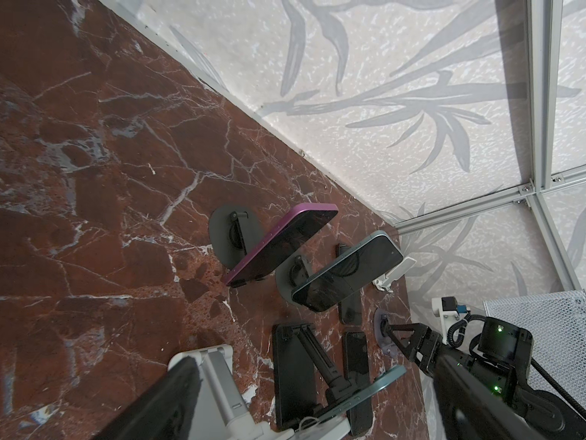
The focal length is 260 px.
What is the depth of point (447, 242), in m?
0.792
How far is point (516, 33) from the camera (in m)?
0.359
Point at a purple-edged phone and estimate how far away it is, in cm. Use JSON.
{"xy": [307, 216], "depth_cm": 24.2}
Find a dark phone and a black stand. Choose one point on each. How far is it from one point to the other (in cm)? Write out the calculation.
Dark phone: at (375, 256), depth ~ 31.7 cm
Black stand: at (236, 231), depth ~ 33.0 cm
Gap across the image ~ 17.9 cm
Depth gap = 33.0 - 31.7 = 1.3 cm
Straight-line distance = sqrt(gap across the image**2 + depth gap**2) = sqrt(17.9**2 + 1.3**2) = 17.9 cm
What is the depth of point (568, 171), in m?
0.634
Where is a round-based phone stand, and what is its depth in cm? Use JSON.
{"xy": [294, 272], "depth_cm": 39.7}
